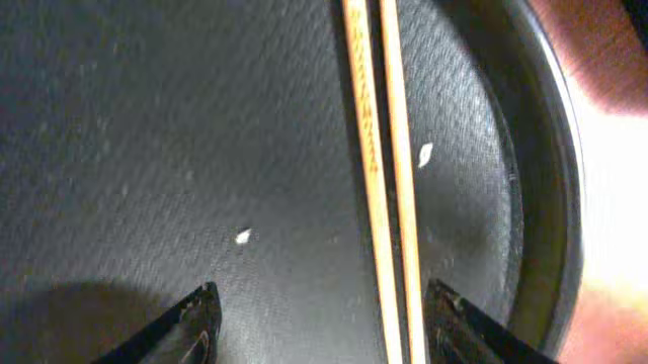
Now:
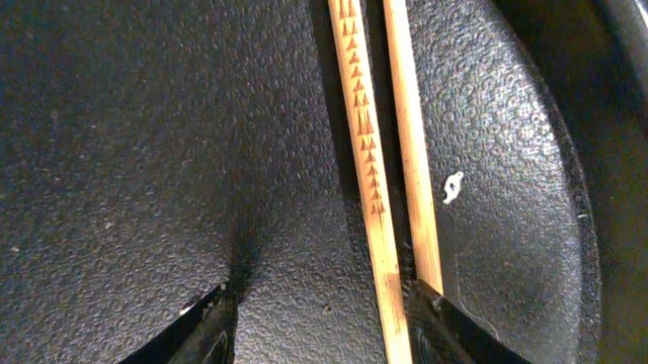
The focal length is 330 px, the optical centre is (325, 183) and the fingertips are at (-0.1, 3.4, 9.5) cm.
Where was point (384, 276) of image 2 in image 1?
[377, 217]
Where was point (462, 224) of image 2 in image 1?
[431, 181]
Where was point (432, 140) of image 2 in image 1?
[412, 122]
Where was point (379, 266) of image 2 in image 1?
[373, 209]
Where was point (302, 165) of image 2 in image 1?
[323, 135]
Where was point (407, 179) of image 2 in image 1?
[395, 152]
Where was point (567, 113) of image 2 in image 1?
[504, 107]
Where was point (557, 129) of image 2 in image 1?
[497, 118]
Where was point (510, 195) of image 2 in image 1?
[464, 161]
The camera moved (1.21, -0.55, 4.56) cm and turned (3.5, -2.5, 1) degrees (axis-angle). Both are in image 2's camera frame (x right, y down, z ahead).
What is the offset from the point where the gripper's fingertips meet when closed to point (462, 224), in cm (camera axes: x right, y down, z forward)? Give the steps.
In image 1: (431, 181)
Lens distortion: small
Without the rotation = (431, 181) rotated by (-3.5, 2.5, -1) degrees = (447, 199)
Disparity in y = 199 - 224 = -25 px
Pixels from centre = 199 - 183 = 16 px
Depth = (focal length · move down - pixels from centre · move ahead) / disparity = (330 · (-0.55) - 16 · 4.56) / (-25) = (-181.5 - 72.96) / (-25) = -254.46 / (-25) = 10.2 cm
Right of the camera = (x - centre x) · depth / focal length = (462 - 325) · 10.2 / 330 = 4.2 cm
Down from the camera = (y - centre y) · depth / focal length = (224 - 183) · 10.2 / 330 = 1.3 cm
From the fingertips = (right, down, depth) - fingertips = (4.2, 1.3, 10.2) - (-0.1, 3.4, 9.5) = (4.3, -2.1, 0.7) cm
Between the fingers? no
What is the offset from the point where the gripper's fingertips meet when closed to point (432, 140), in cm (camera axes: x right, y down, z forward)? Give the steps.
In image 1: (412, 122)
Lens distortion: small
Without the rotation = (412, 122) rotated by (-3.5, 2.5, -1) degrees = (426, 140)
Disparity in x = 426 - 432 = -6 px, too small to triangulate
Depth ≈ 9.9 cm
Right of the camera = (x - centre x) · depth / focal length = (432 - 325) · 9.9 / 330 = 3.2 cm
Down from the camera = (y - centre y) · depth / focal length = (140 - 183) · 9.9 / 330 = -1.3 cm
From the fingertips = (right, down, depth) - fingertips = (3.2, -1.3, 9.9) - (-0.1, 3.4, 9.5) = (3.3, -4.7, 0.4) cm
Between the fingers? no
